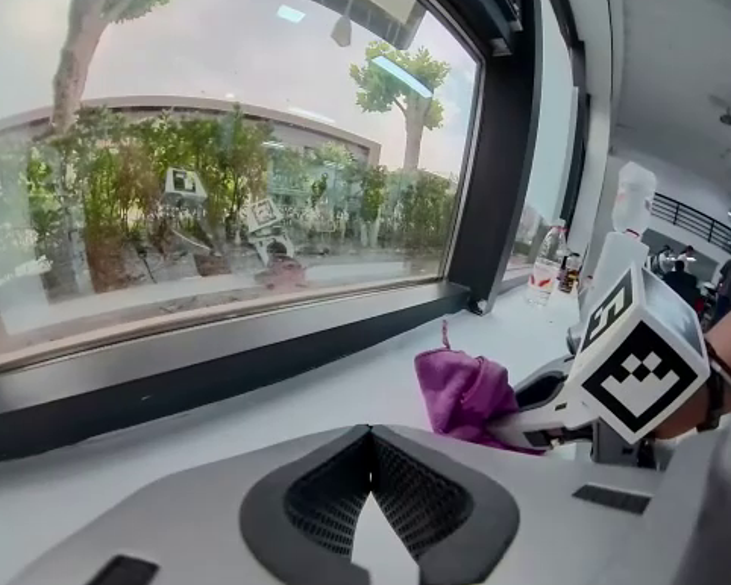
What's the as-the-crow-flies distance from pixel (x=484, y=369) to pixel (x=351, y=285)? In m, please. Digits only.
0.25
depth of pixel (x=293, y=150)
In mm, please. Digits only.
262
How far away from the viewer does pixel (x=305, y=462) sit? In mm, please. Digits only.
64
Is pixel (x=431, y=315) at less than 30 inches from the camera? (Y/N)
Y
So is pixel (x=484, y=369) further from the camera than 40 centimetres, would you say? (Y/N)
N
